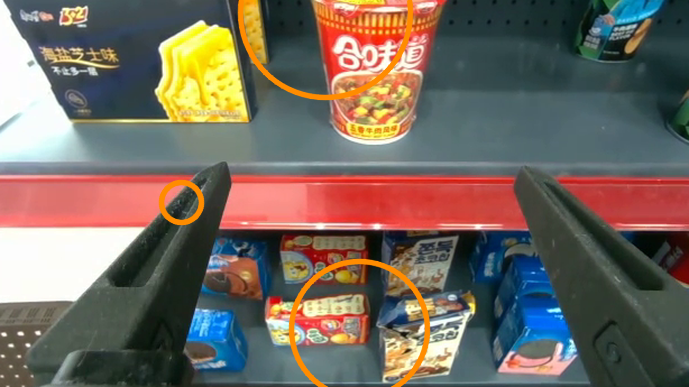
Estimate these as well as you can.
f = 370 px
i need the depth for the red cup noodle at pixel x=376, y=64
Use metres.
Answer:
0.243
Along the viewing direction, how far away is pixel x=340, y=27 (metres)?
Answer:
0.234
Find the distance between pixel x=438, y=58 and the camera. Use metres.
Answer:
0.413
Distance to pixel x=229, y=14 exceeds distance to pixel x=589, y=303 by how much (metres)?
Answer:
0.170
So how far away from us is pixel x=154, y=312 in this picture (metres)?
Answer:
0.075
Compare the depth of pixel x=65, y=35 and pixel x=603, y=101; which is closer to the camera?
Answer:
pixel x=65, y=35
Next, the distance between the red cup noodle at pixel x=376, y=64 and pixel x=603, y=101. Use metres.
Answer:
0.254
